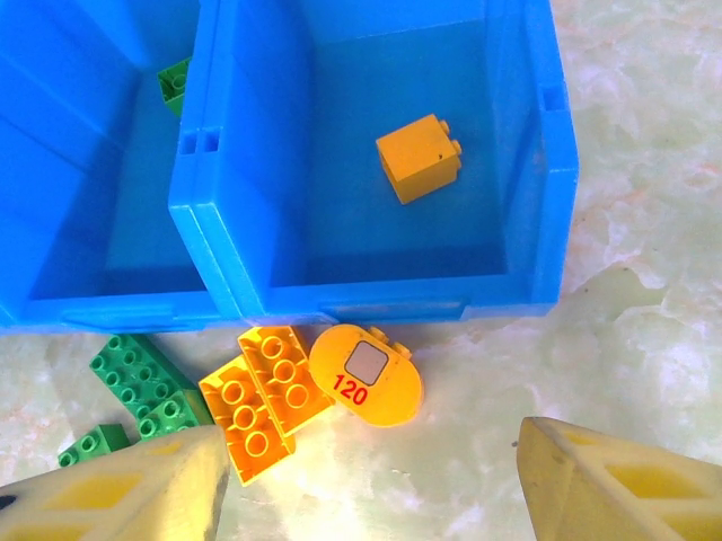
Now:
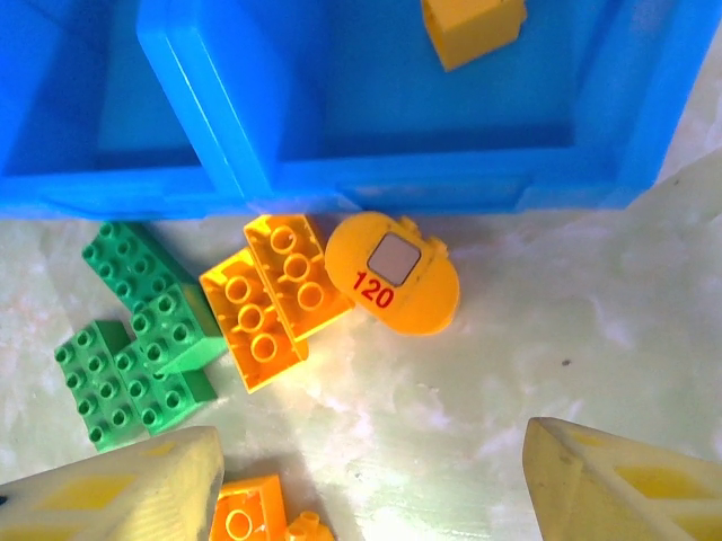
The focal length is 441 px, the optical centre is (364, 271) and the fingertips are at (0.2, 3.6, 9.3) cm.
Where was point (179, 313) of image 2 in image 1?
[183, 416]
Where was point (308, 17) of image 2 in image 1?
[292, 168]
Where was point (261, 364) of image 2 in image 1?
[254, 459]
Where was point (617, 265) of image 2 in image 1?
[548, 358]
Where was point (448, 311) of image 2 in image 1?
[414, 404]
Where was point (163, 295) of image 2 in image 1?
[167, 401]
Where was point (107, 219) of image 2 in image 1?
[114, 332]
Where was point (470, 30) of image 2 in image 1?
[419, 178]
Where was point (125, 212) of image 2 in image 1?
[132, 326]
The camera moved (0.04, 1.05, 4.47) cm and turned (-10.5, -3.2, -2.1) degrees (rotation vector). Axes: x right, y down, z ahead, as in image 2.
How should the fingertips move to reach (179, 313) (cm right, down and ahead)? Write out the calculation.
In image 1: (183, 416)
Lens distortion: small
Without the rotation = (183, 416) rotated by (10.5, 3.2, 2.1) degrees = (214, 323)
Shift in x = 214 − 179 = 35 px
Pixels from centre = 214 − 364 = -150 px
Depth = (focal length × move right − pixels from centre × move ahead) ÷ shift = (441 × 0.04 − (-150) × 4.47) ÷ 35 = (17.64 − (-670.5)) ÷ 35 = 688.14 ÷ 35 = 19.7 cm
Right of the camera = (x − centre x) × depth ÷ focal length = (179 − 364) × 19.7 ÷ 441 = -8.3 cm
Down from the camera = (y − centre y) × depth ÷ focal length = (313 − 271) × 19.7 ÷ 441 = 1.9 cm
Offset = (right, down, depth) − fingertips = (-8.3, 1.9, 19.7) − (0.2, 3.6, 9.3) = (-8.5, -1.7, 10.4) cm
Would the fingertips close on that exact spot? no
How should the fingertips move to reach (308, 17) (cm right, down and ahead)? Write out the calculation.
In image 1: (292, 168)
Lens distortion: small
Without the rotation = (292, 168) rotated by (10.5, 3.2, 2.1) degrees = (319, 77)
Shift in y = 77 − 17 = 60 px
Pixels from centre = 77 − 271 = -194 px
Depth = (focal length × move down − pixels from centre × move ahead) ÷ shift = (441 × 1.05 − (-194) × 4.47) ÷ 60 = (463.05 − (-867.18)) ÷ 60 = 1330.23 ÷ 60 = 22.2 cm
Right of the camera = (x − centre x) × depth ÷ focal length = (308 − 364) × 22.2 ÷ 441 = -2.8 cm
Down from the camera = (y − centre y) × depth ÷ focal length = (17 − 271) × 22.2 ÷ 441 = -12.8 cm
Offset = (right, down, depth) − fingertips = (-2.8, -12.8, 22.2) − (0.2, 3.6, 9.3) = (-3.0, -16.4, 12.9) cm
Would the fingertips close on that exact spot? no
